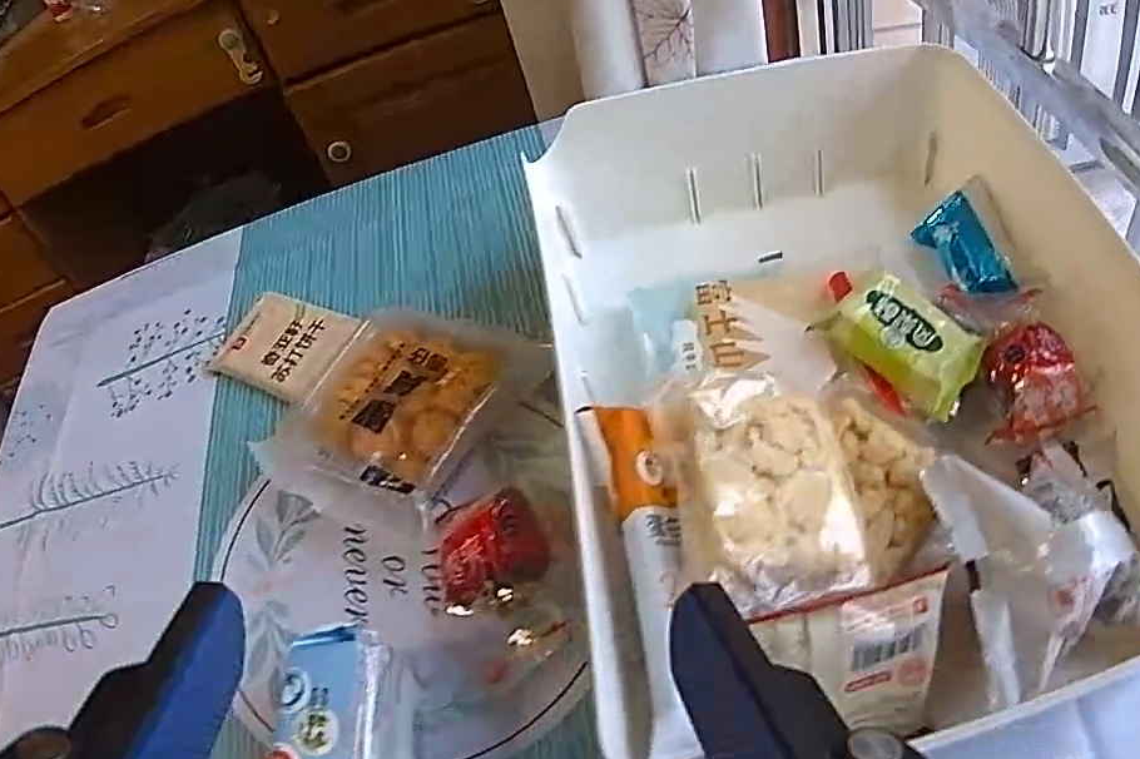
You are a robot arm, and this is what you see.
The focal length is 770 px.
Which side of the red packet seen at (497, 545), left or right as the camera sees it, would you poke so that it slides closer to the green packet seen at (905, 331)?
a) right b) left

b

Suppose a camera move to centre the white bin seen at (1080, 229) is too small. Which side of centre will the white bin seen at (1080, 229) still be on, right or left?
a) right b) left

a

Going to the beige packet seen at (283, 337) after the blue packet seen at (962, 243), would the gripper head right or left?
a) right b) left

b

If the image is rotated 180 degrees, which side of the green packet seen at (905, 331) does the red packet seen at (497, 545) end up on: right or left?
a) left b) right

b

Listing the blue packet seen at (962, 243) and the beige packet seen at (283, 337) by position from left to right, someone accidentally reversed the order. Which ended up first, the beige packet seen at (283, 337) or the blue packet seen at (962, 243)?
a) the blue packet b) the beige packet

a

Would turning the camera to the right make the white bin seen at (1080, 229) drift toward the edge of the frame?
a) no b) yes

a

